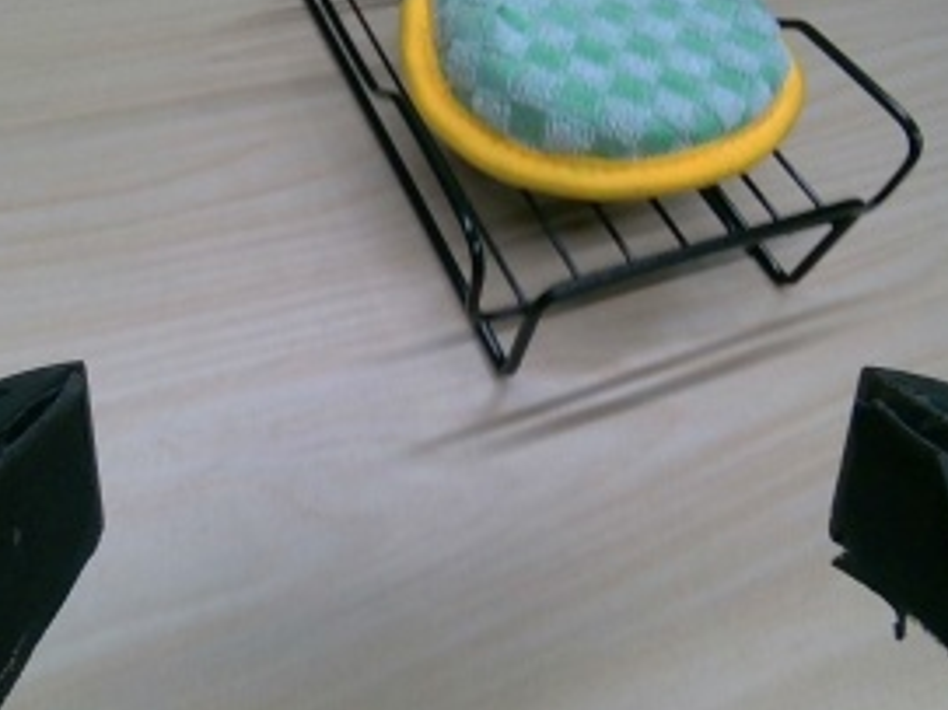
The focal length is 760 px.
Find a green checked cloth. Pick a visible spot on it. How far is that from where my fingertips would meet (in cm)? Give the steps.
Where the fingertips would meet: at (460, 400), depth ~ 11.4 cm
Green checked cloth: at (610, 36), depth ~ 21.4 cm
Forward = object depth - fingertip depth = 21.4 - 11.4 = 10.0 cm
Right of the fingertips ~ 5.1 cm
Down from the fingertips ~ -9.6 cm
Distance = sqrt(forward**2 + right**2 + down**2) = sqrt(10.0**2 + 5.1**2 + (-9.6)**2) = 14.8 cm
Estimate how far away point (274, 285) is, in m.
0.237
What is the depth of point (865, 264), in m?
0.265
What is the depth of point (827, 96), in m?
0.309
